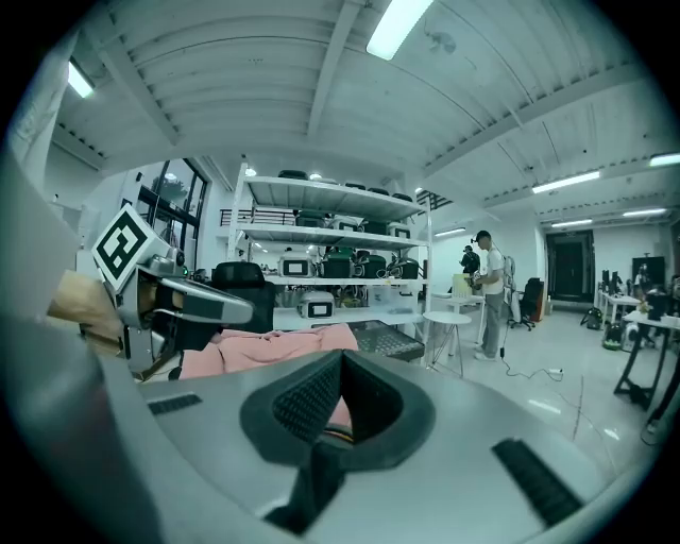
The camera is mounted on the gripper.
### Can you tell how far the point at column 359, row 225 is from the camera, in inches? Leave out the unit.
70.4

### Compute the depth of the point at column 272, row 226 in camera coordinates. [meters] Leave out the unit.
1.229

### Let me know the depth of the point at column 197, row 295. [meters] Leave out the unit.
0.128

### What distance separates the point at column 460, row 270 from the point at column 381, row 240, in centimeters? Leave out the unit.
452.4

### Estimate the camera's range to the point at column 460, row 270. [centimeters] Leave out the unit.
450.4

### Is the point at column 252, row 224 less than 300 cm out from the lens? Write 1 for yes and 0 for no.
1

